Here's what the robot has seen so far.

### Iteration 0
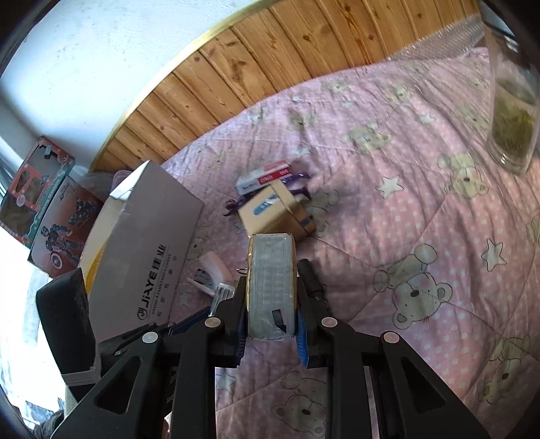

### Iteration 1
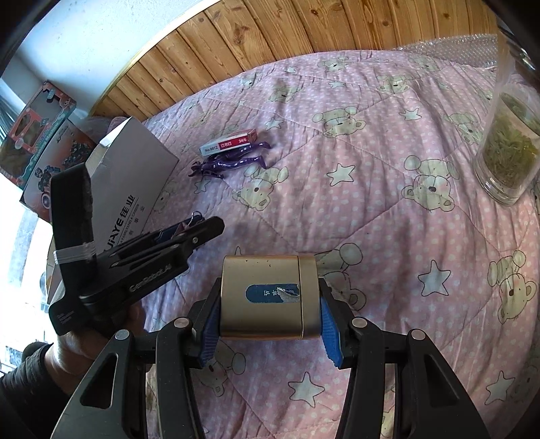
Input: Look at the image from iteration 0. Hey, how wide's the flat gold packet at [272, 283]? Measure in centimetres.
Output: 2.3 centimetres
